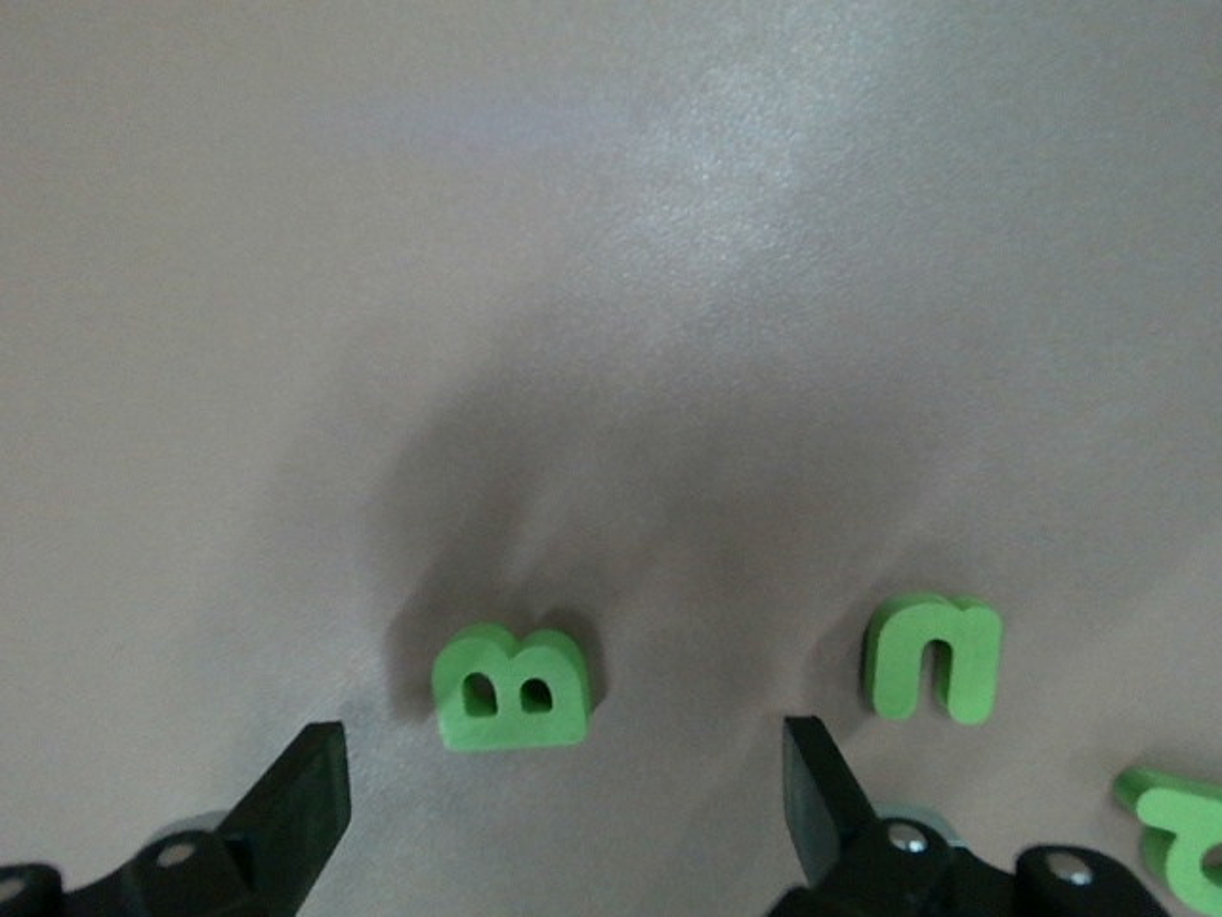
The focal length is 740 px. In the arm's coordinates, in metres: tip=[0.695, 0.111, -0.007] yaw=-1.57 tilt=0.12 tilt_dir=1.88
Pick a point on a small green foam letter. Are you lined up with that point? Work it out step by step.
Small green foam letter: pixel (506, 692)
Spot straight below the gripper: (566, 730)
Offset right in the image ≈ -0.010 m
Offset up in the image ≈ 0.013 m
Image right, in the arm's axes = (cos(yaw), sin(yaw)) = (cos(-1.57), sin(-1.57)) = (0.001, -1.000)
Image up, in the arm's axes = (-sin(yaw), cos(yaw)) = (1.000, 0.001)
Move = offset right × image right + offset up × image up = -0.010 × (0.001, -1.000) + 0.013 × (1.000, 0.001) = (0.013, 0.010) m
Target = tip + move = (0.695, 0.111) + (0.013, 0.010) = (0.708, 0.121) m
Length of the move = √(0.013² + 0.010²) = 0.016 m
Lined up (within 0.02 m)? 0.016 < 0.02, so yes
